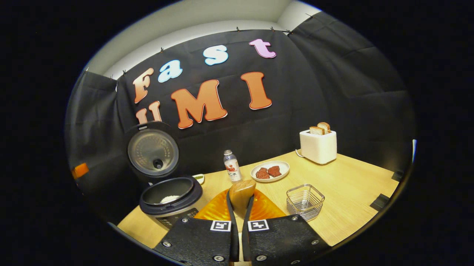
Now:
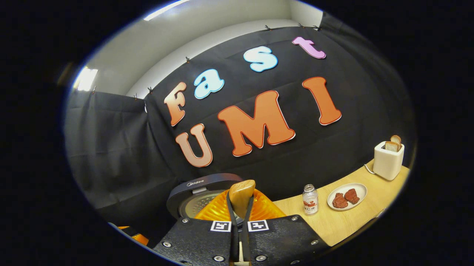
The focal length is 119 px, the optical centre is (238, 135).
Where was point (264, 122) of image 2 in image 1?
[204, 102]
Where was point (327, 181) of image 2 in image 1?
[257, 159]
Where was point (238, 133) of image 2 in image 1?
[184, 109]
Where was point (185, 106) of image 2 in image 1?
[149, 87]
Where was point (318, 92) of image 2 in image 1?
[253, 84]
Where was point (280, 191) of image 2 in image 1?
[215, 162]
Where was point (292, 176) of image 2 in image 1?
[223, 148]
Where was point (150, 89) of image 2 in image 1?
[124, 72]
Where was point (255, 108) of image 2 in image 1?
[199, 91]
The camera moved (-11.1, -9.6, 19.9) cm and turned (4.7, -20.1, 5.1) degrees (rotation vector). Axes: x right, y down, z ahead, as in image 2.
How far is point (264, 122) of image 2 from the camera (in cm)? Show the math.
Match in image 1: (204, 102)
Lens distortion: too large to triangulate
Depth ≈ 61.2 cm
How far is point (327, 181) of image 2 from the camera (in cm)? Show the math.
Match in image 1: (257, 159)
Lens distortion: too large to triangulate
Depth ≈ 52.4 cm
